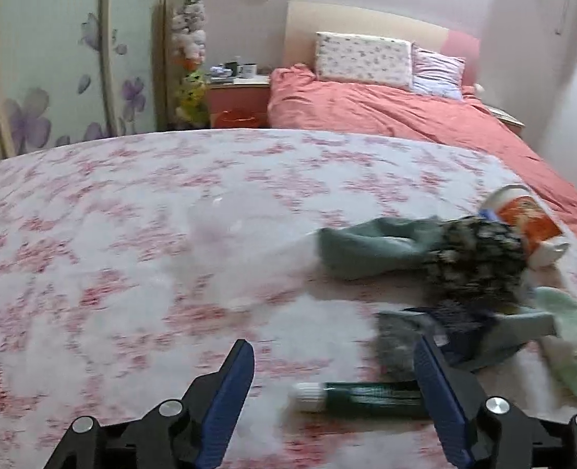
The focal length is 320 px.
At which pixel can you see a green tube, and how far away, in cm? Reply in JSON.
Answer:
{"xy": [358, 395], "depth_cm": 13.9}

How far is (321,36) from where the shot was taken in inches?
71.75

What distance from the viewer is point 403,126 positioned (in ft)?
4.348

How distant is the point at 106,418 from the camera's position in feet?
0.422

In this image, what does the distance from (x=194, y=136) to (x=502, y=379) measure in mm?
429

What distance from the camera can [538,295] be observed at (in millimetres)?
181

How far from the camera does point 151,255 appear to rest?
227 mm

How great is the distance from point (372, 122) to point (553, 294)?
4.082 ft

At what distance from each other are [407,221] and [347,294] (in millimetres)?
76

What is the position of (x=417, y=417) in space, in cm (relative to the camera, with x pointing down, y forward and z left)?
(9.4, 13.7, -6.4)

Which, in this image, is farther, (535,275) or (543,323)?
(535,275)

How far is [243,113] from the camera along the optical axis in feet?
6.412

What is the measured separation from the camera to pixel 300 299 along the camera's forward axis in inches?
7.91

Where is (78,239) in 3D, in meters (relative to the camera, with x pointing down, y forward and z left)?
(0.000, 0.238, 0.185)

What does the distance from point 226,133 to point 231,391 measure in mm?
384

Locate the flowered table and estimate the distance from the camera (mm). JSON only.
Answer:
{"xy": [76, 262], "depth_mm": 217}

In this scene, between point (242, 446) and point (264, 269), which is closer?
point (242, 446)

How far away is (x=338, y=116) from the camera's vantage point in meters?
1.314

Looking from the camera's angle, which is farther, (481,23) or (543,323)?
(481,23)
